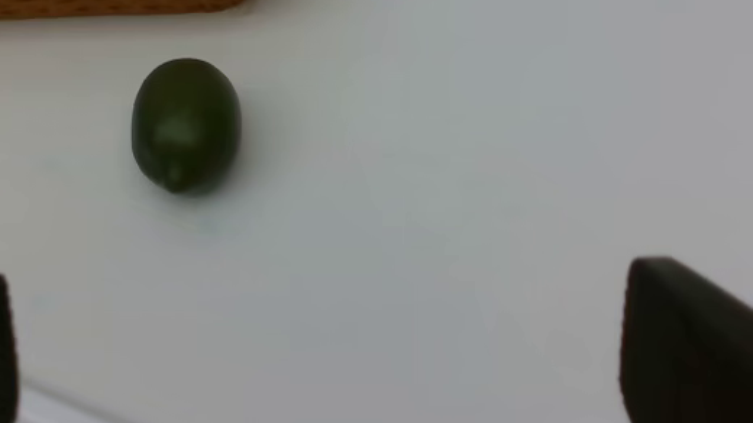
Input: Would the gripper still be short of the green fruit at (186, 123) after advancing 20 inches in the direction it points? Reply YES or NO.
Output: NO
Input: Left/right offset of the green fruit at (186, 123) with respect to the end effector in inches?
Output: 2.0 to the left
